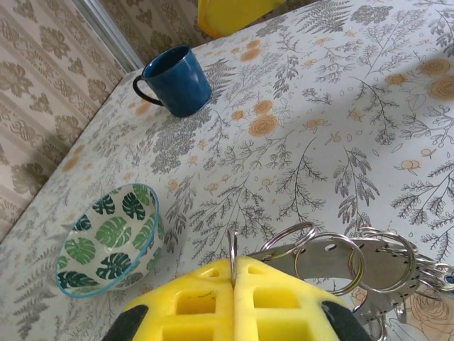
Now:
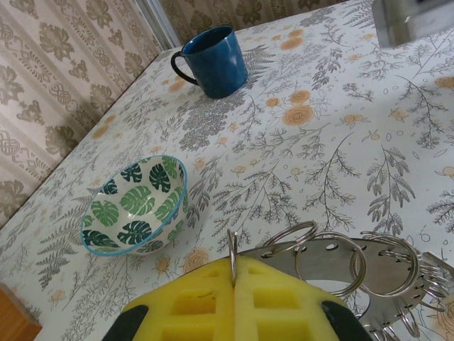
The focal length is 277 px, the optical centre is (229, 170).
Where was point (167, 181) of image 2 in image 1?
[141, 209]
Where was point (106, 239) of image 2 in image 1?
[84, 277]
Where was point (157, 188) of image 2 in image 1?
[132, 217]
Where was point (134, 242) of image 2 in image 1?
[114, 276]
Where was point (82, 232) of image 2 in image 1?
[57, 275]
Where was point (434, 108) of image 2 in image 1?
[387, 105]
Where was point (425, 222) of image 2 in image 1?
[390, 217]
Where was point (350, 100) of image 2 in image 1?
[311, 105]
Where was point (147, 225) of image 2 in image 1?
[126, 256]
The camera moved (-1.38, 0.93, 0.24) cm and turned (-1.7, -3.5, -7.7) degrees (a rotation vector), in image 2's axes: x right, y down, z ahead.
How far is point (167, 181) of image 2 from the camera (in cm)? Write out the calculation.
Same point in image 1: (141, 209)
Lens distortion: small
Corrected for the turn = (141, 209) rotated by (1.7, 3.5, 7.7) degrees = (156, 189)
Shift in x = 156 - 167 = -11 px
Pixels from centre = 156 - 229 = -73 px
Depth = (focal length × move right - pixels from centre × move ahead) / shift = (277 × (-1.38) - (-73) × 0.24) / (-11) = (-382.26 - (-17.52)) / (-11) = -364.74 / (-11) = 33.2 cm
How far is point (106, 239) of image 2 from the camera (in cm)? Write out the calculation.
Same point in image 1: (84, 277)
Lens distortion: small
Corrected for the turn = (84, 277) rotated by (1.7, 3.5, 7.7) degrees = (94, 246)
Shift in x = 94 - 106 = -12 px
Pixels from centre = 94 - 229 = -135 px
Depth = (focal length × move right - pixels from centre × move ahead) / shift = (277 × (-1.38) - (-135) × 0.24) / (-12) = (-382.26 - (-32.4)) / (-12) = -349.86 / (-12) = 29.2 cm
